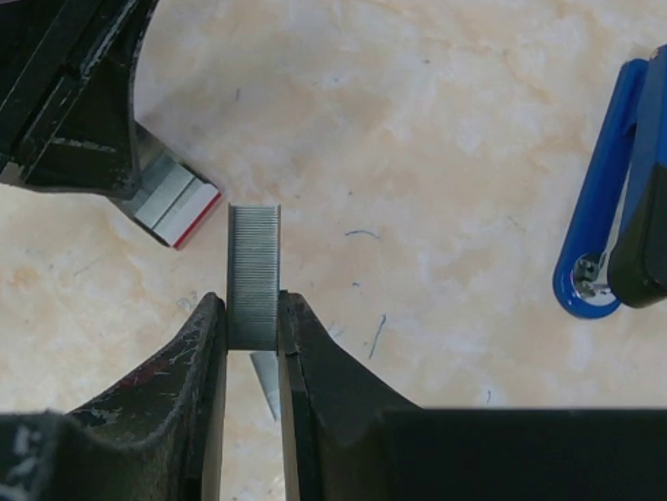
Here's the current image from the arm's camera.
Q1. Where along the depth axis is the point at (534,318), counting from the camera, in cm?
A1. The point at (534,318) sits about 33.3 centimeters away.

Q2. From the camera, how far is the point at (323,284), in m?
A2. That's 0.319 meters.

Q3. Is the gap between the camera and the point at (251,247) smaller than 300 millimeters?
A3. Yes.

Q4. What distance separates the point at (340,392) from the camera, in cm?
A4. Estimated at 8.5 centimeters.

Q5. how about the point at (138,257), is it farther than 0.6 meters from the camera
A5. No.

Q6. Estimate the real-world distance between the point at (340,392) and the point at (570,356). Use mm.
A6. It's about 280 millimeters.

